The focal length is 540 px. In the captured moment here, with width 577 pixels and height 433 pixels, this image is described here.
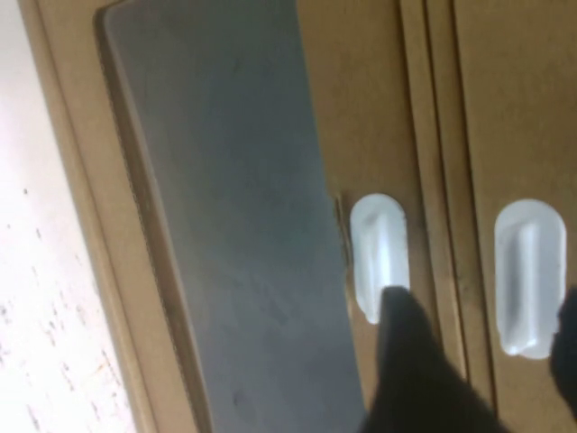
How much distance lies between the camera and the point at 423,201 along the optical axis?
0.464ft

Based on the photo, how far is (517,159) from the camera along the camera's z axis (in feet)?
0.413

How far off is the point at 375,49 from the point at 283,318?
0.301ft

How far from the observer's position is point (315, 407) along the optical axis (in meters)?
0.189

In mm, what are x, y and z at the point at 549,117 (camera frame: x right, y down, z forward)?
(59, -23, 120)

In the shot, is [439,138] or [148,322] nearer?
[439,138]

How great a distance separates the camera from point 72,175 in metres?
0.196

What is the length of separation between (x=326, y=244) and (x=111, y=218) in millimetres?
82

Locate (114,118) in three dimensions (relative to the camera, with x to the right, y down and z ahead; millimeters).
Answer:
(-56, -35, 184)

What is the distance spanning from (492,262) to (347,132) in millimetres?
50

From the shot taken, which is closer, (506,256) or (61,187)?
(506,256)

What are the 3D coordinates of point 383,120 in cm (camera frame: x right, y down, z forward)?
(2.6, -2.6, 14.0)

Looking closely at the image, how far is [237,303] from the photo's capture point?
18.9cm

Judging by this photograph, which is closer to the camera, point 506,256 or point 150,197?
point 506,256

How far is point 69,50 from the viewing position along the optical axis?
183 mm

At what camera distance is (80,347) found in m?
0.205

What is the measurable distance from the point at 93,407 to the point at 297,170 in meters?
0.124

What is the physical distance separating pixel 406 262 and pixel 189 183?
0.077m

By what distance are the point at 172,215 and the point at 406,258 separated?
3.33 inches

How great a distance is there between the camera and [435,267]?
0.145 meters

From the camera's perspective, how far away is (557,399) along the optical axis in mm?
141
